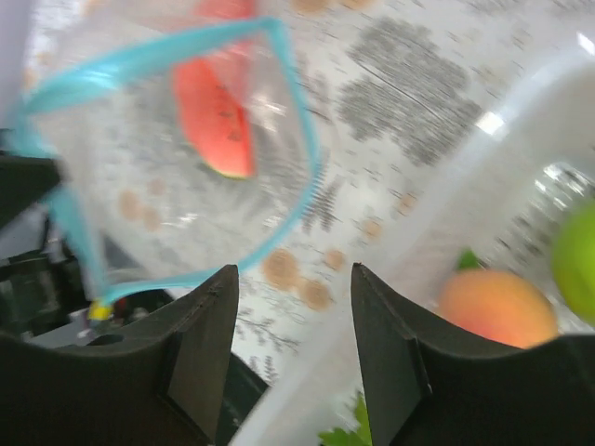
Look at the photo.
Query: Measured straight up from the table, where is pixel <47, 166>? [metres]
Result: 0.194 m
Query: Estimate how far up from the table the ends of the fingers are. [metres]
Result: 0.158 m
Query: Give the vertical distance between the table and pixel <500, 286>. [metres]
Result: 0.060 m
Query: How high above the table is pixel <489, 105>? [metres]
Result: 0.000 m
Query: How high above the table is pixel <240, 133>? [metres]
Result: 0.075 m
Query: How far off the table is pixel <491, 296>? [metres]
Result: 0.065 m
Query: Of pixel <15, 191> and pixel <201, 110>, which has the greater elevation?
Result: pixel <15, 191>
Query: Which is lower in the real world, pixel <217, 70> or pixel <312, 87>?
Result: pixel <312, 87>
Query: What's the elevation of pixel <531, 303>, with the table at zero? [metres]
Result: 0.063 m
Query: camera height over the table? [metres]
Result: 0.285 m
